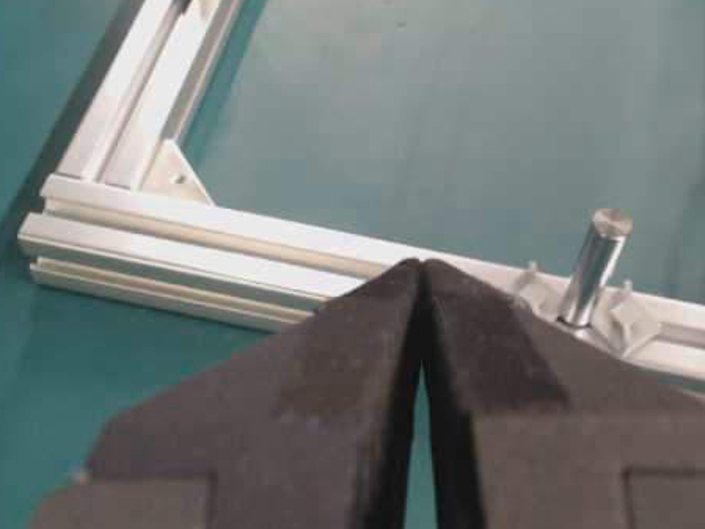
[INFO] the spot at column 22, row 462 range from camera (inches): 12.9
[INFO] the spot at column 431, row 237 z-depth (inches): 15.2
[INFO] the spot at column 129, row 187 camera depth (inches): 14.5
